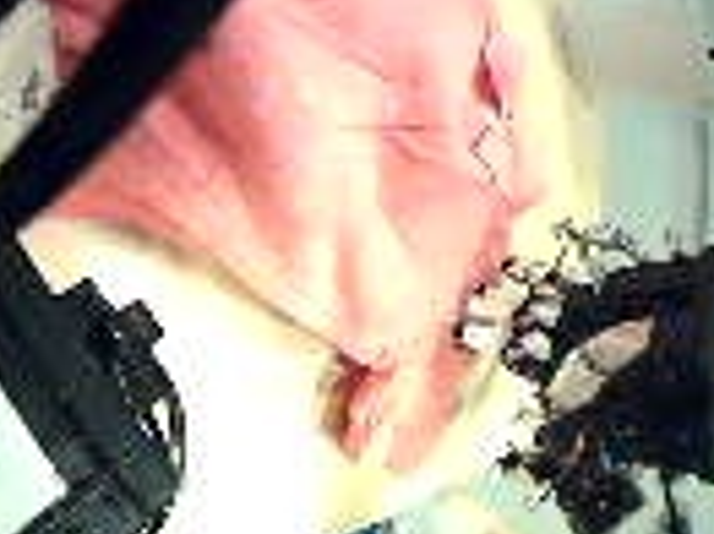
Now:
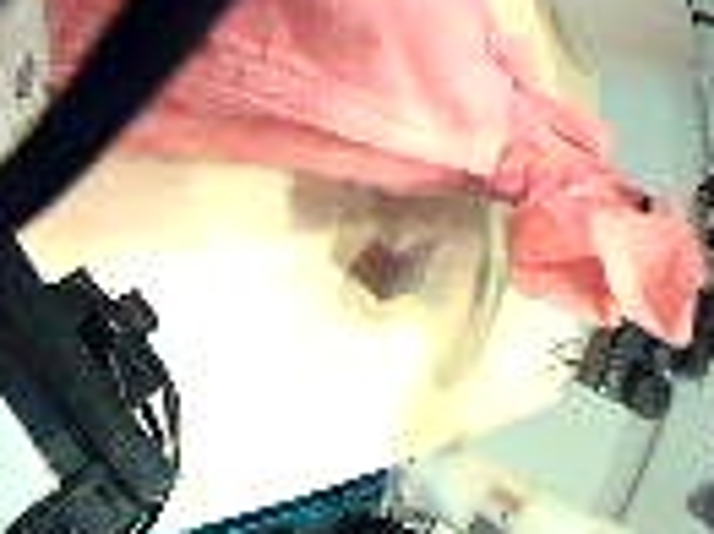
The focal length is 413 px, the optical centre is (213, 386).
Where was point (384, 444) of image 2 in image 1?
[376, 494]
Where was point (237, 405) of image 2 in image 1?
[241, 468]
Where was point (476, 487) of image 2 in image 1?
[473, 531]
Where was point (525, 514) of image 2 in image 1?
out of view
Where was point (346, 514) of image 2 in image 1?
out of view
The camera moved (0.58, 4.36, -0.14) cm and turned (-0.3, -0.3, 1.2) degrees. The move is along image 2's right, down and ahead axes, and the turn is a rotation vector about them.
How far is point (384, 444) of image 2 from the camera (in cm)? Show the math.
Match in image 1: (376, 494)
Lens distortion: too large to triangulate
Depth by eye ~ 39.6 cm
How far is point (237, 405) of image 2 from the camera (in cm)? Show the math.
Match in image 1: (241, 468)
Lens distortion: small
Without the rotation = (241, 468) rotated by (0.3, 0.3, -1.2) degrees = (245, 465)
Parallax in y = 465 - 405 = 60 px
Pixels from centre = 465 - 386 = 79 px
Depth = (focal length * move down - pixels from centre * move ahead) / parallax = (413 * 4.36 - 79 * (-0.14)) / 60 = (1800.68 - (-11.06)) / 60 = 1811.74 / 60 = 30.2 cm
